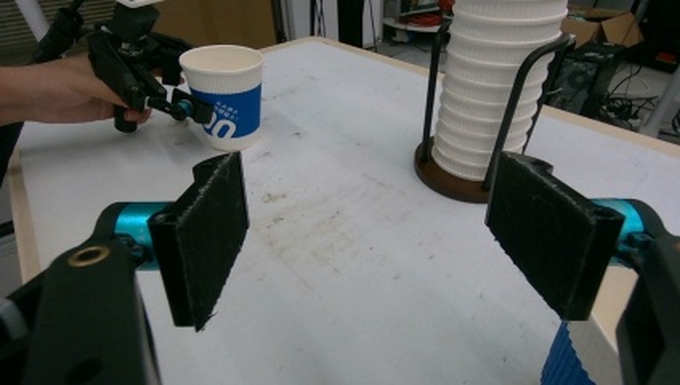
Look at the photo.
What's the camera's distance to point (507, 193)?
Around 9.8 centimeters.

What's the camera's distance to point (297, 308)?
Around 22.6 centimeters.

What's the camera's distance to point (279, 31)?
Around 202.3 centimeters.

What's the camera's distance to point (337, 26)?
Around 150.7 centimeters.

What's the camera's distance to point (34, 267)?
Around 26.3 centimeters.

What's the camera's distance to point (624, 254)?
Around 7.5 centimeters.

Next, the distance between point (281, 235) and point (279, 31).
Around 201.8 centimeters.

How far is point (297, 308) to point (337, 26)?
Around 150.6 centimeters.

